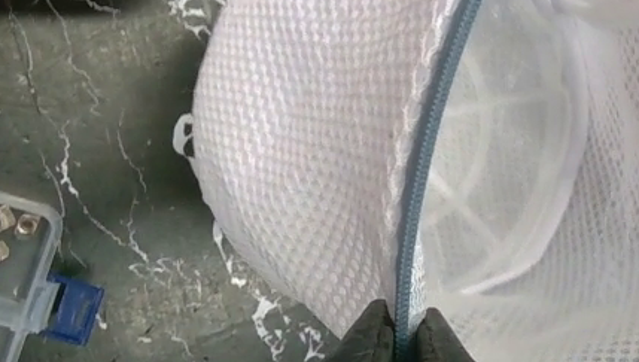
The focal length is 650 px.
> Between the point at (395, 332) and the point at (517, 97), which is nearer the lens?
point at (395, 332)
> Assess if the point at (78, 325) is at a larger distance from the camera than the point at (531, 271).
yep
> Report the depth value at the point at (590, 158). Answer in cm. Number only.
21.0
> Let me know the depth of the point at (399, 143). Answer in cm. Number only.
12.3
> What's the depth of the point at (40, 5) in this frame in cm? Number only.
31.2
> What distance is there between the point at (517, 97) and the point at (40, 5) in cm? Number only.
21.7
